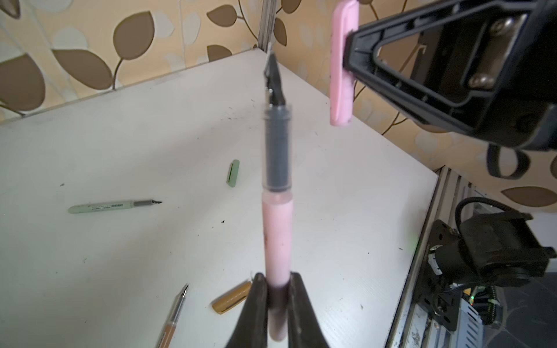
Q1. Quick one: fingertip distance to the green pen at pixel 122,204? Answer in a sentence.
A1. The straight-line distance between the gripper tips and the green pen at pixel 122,204 is 0.324 meters.

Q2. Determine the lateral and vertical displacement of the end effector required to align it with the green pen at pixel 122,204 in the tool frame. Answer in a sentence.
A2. To line the gripper up with the green pen at pixel 122,204 in its own frame, it should move 0.246 meters to the left and 0.092 meters down.

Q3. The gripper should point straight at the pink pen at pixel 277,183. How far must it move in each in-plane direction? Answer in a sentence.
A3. Depth aside, aligning with the pink pen at pixel 277,183 needs a move of 0.000 meters to the left and 0.053 meters up.

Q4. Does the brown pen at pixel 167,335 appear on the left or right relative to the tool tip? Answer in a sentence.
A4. Horizontally, the brown pen at pixel 167,335 is offset from the gripper to the left.

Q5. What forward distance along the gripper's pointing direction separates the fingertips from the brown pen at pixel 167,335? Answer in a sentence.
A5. Only counting the approach direction, the brown pen at pixel 167,335 is forward of the fingertip plane by 0.066 meters.

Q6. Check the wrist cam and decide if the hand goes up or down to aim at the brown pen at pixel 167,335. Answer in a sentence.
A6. Aiming the end effector at the brown pen at pixel 167,335 requires, in the camera image, a move down.

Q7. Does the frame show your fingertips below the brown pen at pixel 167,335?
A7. No.

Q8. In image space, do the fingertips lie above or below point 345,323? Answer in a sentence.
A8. In the photo, the fingertips are above point 345,323.

